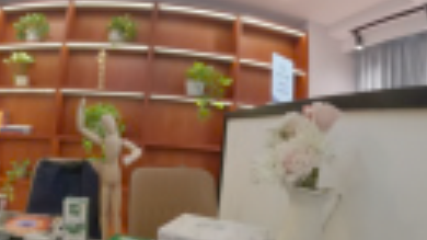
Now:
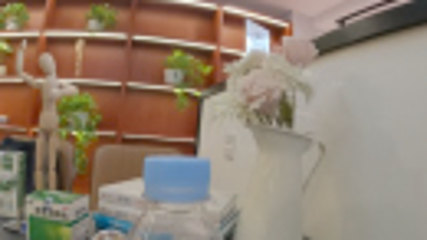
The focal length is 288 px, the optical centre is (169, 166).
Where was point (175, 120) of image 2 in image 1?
[196, 128]
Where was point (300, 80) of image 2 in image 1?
[328, 154]
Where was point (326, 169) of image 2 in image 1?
[341, 210]
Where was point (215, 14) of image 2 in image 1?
[233, 24]
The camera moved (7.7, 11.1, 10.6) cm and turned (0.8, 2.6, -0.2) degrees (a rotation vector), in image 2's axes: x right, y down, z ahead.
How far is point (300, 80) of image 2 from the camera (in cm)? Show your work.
In image 1: (328, 154)
Lens distortion: too large to triangulate
Depth ≈ 38.3 cm
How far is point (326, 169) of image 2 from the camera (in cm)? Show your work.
In image 1: (341, 210)
Lens distortion: too large to triangulate
Depth ≈ 51.3 cm
